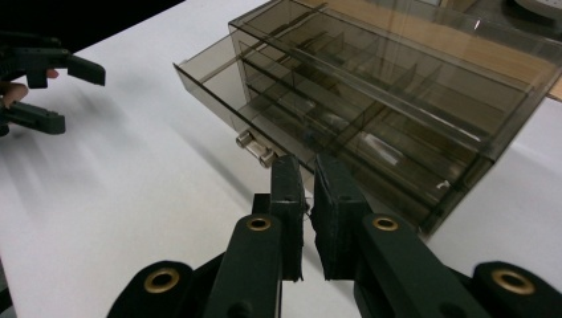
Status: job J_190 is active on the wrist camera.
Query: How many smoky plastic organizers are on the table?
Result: There is one smoky plastic organizer on the table.
Query: How far back from the lens is the point at column 215, row 135, in metres? Tell me briefly.
Result: 0.322 m, roughly.
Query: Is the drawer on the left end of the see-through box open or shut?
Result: Pulled partly open.
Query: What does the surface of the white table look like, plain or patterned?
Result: Plain, with no pattern.
Query: How much more distant than the point at column 276, row 13 is the point at column 179, row 110, in metres? Tell me briefly.
Result: About 0.076 m further away.
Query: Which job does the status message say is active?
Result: The active job is J_190.
